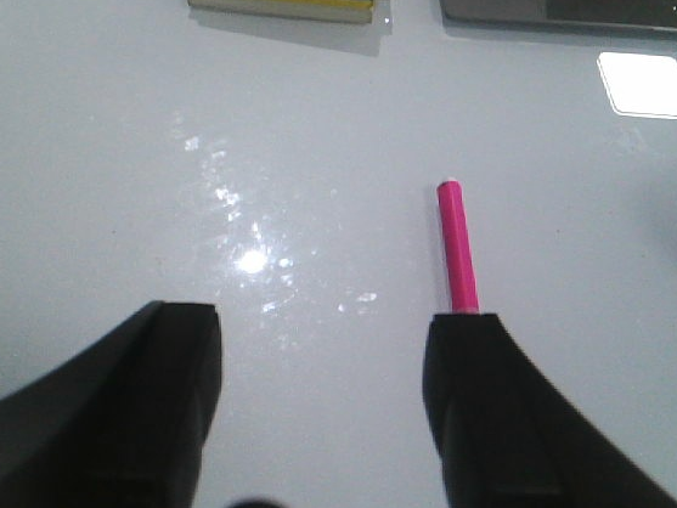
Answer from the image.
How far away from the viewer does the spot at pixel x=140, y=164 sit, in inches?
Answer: The camera is 15.6 inches from the spot at pixel x=140, y=164.
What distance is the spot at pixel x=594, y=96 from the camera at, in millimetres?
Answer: It's 466 millimetres away.
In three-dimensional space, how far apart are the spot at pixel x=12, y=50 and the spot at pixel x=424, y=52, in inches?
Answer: Approximately 12.5 inches.
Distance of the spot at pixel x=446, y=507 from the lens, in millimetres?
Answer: Looks like 302 millimetres.
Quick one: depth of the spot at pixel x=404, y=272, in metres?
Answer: Its depth is about 0.369 metres.
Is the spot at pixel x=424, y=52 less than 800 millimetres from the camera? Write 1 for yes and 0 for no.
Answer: 1
